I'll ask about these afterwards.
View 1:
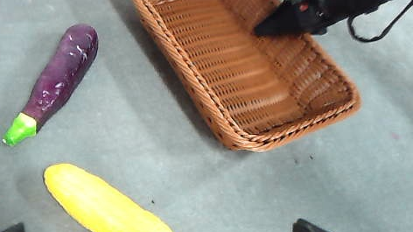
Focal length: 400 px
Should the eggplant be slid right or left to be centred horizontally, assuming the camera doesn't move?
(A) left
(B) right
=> B
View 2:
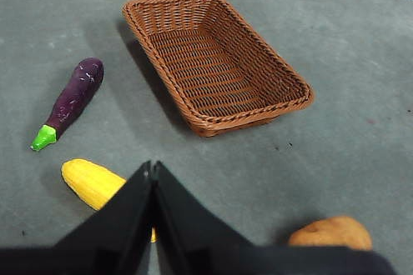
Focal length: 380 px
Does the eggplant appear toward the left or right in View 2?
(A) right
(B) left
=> B
